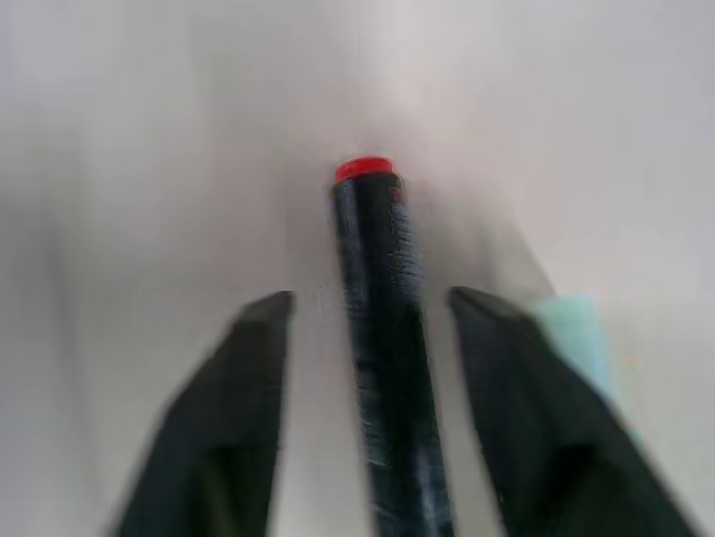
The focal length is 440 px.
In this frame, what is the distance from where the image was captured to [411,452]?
3.82 inches

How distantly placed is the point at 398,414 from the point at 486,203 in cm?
5.9

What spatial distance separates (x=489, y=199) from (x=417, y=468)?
0.069 metres

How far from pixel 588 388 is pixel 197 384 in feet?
0.196

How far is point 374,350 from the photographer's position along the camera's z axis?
0.335 ft

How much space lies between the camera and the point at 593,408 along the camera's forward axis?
0.210ft

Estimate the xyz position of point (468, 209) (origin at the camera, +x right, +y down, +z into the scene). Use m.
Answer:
(0.031, -0.016, 0.117)

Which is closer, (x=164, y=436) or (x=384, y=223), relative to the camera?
(x=164, y=436)

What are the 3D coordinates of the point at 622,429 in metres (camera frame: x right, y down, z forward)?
(0.040, 0.024, 0.065)

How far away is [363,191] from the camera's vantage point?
4.45 inches

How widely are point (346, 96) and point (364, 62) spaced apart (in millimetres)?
12

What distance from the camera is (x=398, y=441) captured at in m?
0.098

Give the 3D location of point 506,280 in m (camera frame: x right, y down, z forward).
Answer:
(0.040, 0.003, 0.114)

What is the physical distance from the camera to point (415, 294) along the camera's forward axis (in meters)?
0.106

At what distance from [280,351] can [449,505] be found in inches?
2.13

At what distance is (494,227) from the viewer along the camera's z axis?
11.6 cm

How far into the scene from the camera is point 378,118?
0.400ft

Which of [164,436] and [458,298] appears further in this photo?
[458,298]

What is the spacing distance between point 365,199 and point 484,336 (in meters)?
0.049

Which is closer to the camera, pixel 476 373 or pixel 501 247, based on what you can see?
pixel 476 373

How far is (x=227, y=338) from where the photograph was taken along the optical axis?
76 mm
